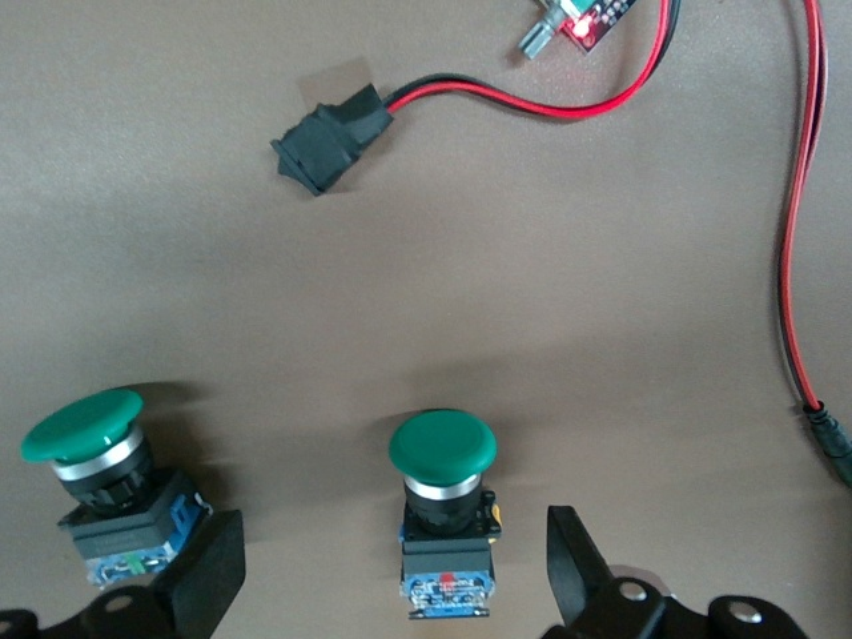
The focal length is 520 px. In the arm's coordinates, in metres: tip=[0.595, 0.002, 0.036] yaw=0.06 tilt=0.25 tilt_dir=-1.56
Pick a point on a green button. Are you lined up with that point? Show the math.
Green button: pixel (442, 446)
Where the gripper would land: (401, 483)
Error right in the image ≈ 0.015 m
Error up in the image ≈ 0.011 m
Image right, in the arm's axes = (cos(yaw), sin(yaw)) = (cos(0.06), sin(0.06)) = (0.998, 0.060)
Image up, in the arm's axes = (-sin(yaw), cos(yaw)) = (-0.060, 0.998)
Move = error right · image right + error up · image up = 0.015 · (0.998, 0.060) + 0.011 · (-0.060, 0.998) = (0.014, 0.012) m
Goal = tip + move = (0.595, 0.002) + (0.014, 0.012) = (0.609, 0.014) m
Length of the move = √(0.014² + 0.012²) = 0.018 m
Lined up (within 0.02 m)? 0.018 < 0.02, so yes
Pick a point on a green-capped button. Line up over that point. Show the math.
Green-capped button: pixel (84, 429)
Where the gripper would land: (401, 483)
Error right in the image ≈ -0.109 m
Error up in the image ≈ 0.022 m
Image right, in the arm's axes = (cos(yaw), sin(yaw)) = (cos(0.06), sin(0.06)) = (0.998, 0.060)
Image up, in the arm's axes = (-sin(yaw), cos(yaw)) = (-0.060, 0.998)
Move = error right · image right + error up · image up = -0.109 · (0.998, 0.060) + 0.022 · (-0.060, 0.998) = (-0.110, 0.015) m
Goal = tip + move = (0.595, 0.002) + (-0.110, 0.015) = (0.485, 0.017) m
Length of the move = √((-0.110)² + 0.015²) = 0.111 m
Lined up to begin with (within 0.02 m)? 0.111 ≥ 0.02, so no
